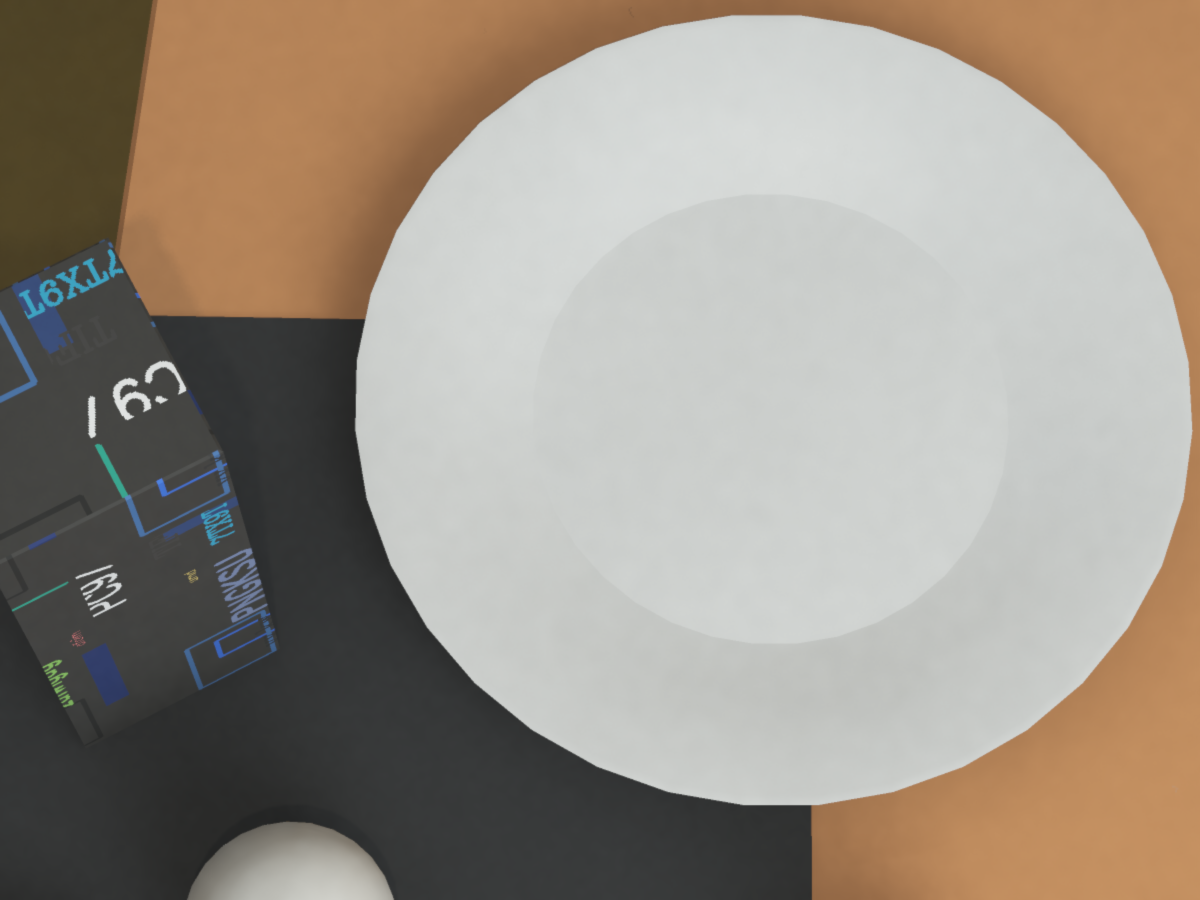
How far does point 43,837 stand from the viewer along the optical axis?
111.5 cm

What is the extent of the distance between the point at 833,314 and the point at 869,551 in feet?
0.265

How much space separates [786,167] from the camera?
1181mm

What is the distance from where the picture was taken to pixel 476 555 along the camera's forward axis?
113.1cm

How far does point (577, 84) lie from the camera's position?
1.174 meters

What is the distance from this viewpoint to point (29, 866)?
1.112 m

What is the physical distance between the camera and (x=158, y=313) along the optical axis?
1.171 m

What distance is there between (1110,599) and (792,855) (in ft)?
0.417

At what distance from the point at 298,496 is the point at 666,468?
0.118 metres

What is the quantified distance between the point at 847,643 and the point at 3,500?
1.001 ft

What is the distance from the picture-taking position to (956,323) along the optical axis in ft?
3.829

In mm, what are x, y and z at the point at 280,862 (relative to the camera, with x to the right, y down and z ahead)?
(-93, 120, 1052)

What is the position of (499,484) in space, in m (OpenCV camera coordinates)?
(-0.032, 0.011, 1.144)

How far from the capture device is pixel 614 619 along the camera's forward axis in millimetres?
1132

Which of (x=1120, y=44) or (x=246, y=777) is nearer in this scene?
(x=246, y=777)

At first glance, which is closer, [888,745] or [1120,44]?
[888,745]

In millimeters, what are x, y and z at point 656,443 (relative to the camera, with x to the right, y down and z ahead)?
(18, -2, 1153)

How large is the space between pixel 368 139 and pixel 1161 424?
0.276 meters

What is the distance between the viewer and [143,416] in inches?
37.36

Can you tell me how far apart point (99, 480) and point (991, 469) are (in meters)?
0.330
